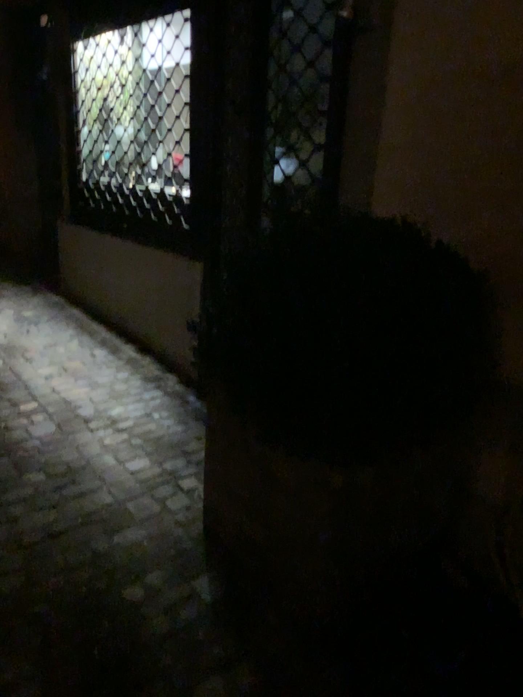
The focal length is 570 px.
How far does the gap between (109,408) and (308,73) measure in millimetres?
1712

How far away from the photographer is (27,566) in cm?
176

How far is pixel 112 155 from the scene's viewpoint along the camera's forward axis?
358cm

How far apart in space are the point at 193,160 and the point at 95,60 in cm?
130

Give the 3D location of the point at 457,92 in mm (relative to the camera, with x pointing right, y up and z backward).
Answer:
(588, 741, -1714)

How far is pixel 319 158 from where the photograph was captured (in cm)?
216

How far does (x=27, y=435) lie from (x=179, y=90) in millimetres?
1784

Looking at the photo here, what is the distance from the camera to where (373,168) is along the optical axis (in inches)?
80.0

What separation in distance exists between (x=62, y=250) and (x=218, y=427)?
3194 millimetres

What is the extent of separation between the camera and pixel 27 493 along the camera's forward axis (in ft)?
6.89

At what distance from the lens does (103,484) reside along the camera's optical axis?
2170 millimetres

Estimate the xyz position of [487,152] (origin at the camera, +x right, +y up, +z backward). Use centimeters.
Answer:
(66, 55, -167)

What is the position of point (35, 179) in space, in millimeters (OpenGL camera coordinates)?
(-1663, 1192, -4246)

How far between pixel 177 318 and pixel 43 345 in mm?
828

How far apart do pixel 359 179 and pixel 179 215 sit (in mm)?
1264

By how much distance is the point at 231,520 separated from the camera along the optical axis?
5.86 feet

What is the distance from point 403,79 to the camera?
1.87 metres

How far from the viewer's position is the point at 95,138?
3.67 meters
